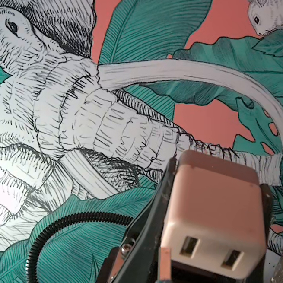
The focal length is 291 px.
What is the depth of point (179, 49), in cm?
64.3
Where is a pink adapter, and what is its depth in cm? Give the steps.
Pixel: (214, 212)
Edges: (204, 270), (234, 163)
Apparent size = sqrt((234 - 204)^2 + (270 - 163)^2) = 111 px
True size ≈ 4.8 cm
Distance from the camera = focal length * true size / apparent size = 291 * 4.8 / 111 = 12.6 cm
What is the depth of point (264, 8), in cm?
64.6
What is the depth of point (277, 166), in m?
0.628
